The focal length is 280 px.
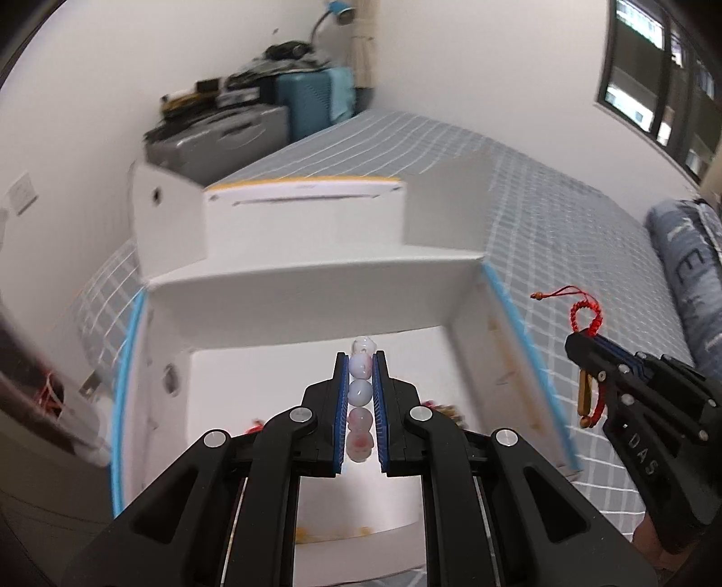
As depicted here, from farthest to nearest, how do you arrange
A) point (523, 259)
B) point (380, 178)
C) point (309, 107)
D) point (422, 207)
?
point (309, 107) → point (523, 259) → point (380, 178) → point (422, 207)

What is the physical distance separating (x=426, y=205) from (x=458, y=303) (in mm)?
169

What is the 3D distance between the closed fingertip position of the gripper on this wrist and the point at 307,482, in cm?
17.3

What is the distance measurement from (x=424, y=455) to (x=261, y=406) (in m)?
0.240

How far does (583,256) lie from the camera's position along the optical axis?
22.09 inches

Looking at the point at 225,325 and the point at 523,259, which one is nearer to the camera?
the point at 225,325

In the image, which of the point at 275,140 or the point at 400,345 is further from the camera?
the point at 275,140

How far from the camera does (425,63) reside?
83.8cm

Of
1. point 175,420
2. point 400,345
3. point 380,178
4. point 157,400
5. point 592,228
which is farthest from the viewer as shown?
point 592,228

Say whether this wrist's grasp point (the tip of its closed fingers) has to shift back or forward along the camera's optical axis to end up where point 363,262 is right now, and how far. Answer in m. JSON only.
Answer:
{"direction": "forward", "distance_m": 0.106}

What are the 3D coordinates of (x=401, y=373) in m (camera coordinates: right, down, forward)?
(0.048, 0.086, 0.301)

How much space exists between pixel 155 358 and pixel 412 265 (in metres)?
0.252

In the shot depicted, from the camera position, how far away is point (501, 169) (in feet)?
2.648

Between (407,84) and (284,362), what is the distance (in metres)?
1.237

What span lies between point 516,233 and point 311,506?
2.152 feet

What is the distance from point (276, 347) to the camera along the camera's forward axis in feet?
1.002

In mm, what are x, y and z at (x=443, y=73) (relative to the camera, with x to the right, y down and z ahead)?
(354, -931, 840)

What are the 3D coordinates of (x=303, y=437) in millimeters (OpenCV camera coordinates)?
(-16, 39, 70)

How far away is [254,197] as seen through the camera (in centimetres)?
40.3

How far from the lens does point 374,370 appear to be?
108mm

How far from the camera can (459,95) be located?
2.885ft

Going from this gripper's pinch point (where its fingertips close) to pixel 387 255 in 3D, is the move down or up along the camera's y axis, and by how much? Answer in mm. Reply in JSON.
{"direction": "up", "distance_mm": 71}

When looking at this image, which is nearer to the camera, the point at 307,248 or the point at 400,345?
the point at 400,345

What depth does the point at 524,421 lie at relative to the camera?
8.14 inches

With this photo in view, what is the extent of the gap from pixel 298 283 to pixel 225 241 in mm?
247

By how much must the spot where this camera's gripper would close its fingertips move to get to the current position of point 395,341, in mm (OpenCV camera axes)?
(45, 19, 197)

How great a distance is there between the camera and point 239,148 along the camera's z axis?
2.222 feet
